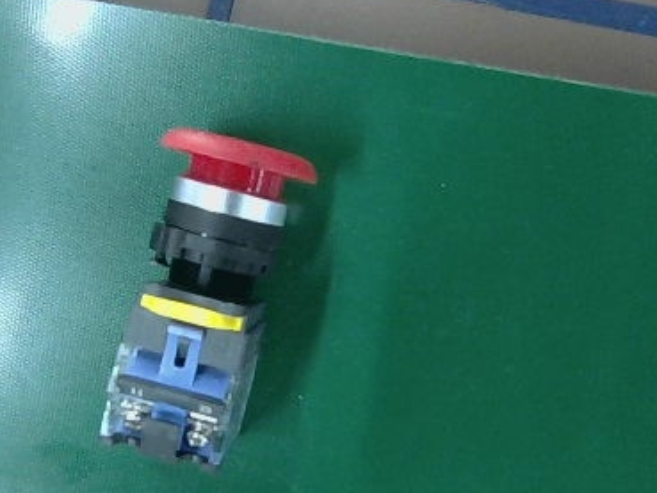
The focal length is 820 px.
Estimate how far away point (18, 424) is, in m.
0.225
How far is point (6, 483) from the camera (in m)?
0.225
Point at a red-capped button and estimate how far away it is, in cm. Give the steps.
Pixel: (227, 161)
Edge pixels: (232, 187), (244, 141)
Span in the image = sqrt((244 - 232)^2 + (187 - 141)^2) = 48 px
Physical span ≈ 1.2 cm
Depth = focal length * physical span / span in the image = 820 * 1.2 / 48 = 20.5 cm
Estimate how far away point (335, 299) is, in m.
0.221
